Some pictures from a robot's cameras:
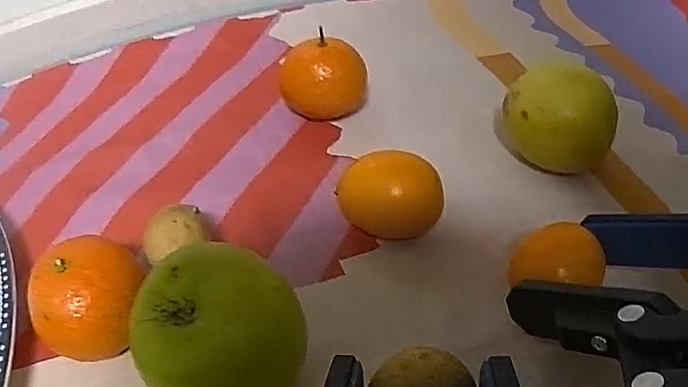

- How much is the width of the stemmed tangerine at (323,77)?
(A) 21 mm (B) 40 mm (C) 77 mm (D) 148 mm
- (B) 40 mm
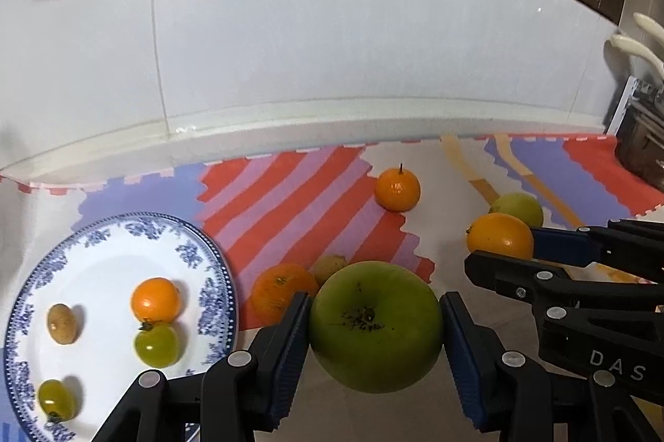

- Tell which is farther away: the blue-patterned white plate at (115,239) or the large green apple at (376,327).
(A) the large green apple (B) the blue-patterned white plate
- (B) the blue-patterned white plate
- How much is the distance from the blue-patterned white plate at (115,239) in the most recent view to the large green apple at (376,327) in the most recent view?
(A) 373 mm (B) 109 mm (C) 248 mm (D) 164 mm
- (C) 248 mm
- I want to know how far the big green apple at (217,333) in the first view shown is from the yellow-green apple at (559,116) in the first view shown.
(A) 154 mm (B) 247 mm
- (A) 154 mm
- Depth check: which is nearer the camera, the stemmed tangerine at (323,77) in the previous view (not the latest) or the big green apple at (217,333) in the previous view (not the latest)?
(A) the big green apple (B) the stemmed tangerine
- (A) the big green apple
